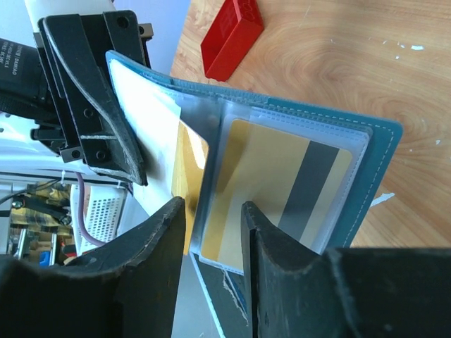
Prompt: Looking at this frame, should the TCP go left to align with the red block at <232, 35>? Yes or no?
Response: no

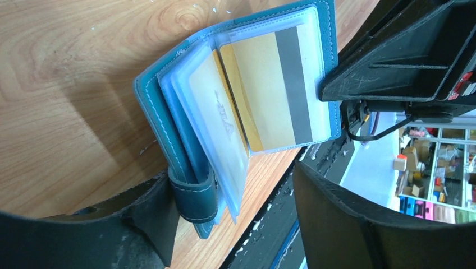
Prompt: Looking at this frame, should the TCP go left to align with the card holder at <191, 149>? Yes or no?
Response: yes

